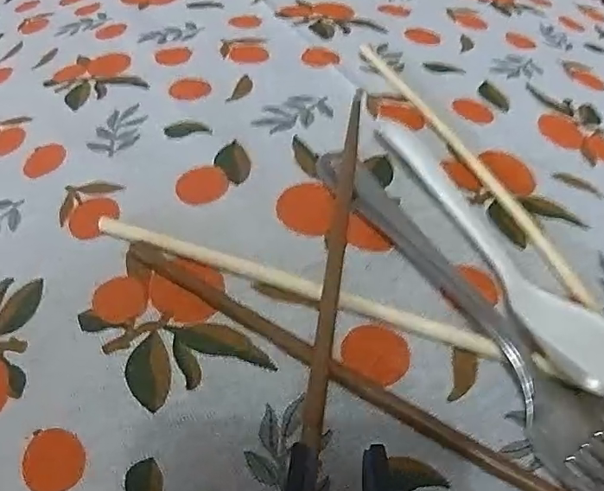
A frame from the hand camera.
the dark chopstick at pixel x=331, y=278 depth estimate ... 17.2 centimetres
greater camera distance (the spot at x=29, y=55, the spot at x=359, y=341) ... the spot at x=29, y=55
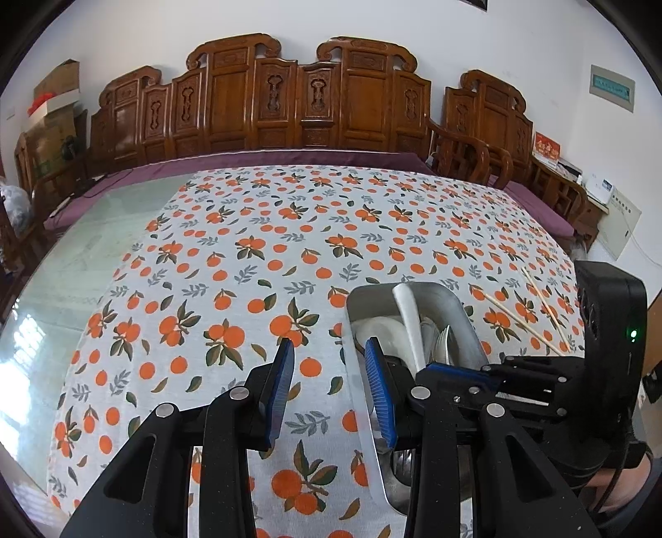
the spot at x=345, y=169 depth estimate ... 63.4 centimetres
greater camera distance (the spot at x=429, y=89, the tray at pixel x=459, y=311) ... the spot at x=429, y=89
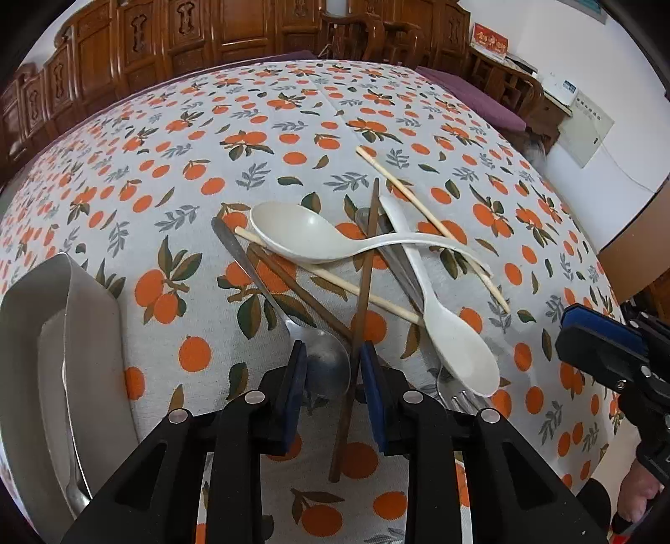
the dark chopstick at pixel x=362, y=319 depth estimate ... 14.6 centimetres
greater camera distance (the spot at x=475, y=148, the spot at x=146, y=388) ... the spot at x=475, y=148
